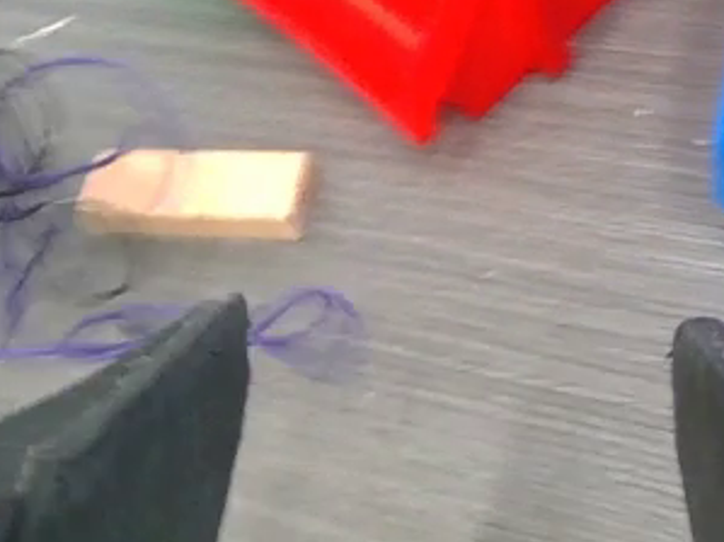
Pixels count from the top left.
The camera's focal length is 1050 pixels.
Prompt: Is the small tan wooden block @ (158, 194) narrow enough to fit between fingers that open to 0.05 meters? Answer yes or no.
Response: Yes.

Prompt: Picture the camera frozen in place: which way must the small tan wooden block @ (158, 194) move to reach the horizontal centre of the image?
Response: Right.

